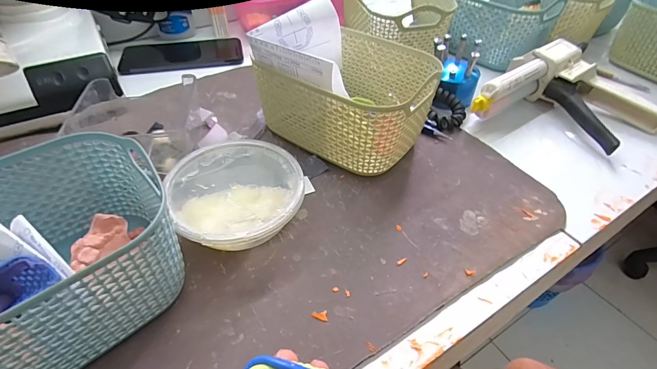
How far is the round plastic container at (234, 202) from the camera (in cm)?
28.8
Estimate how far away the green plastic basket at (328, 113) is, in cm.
35.7
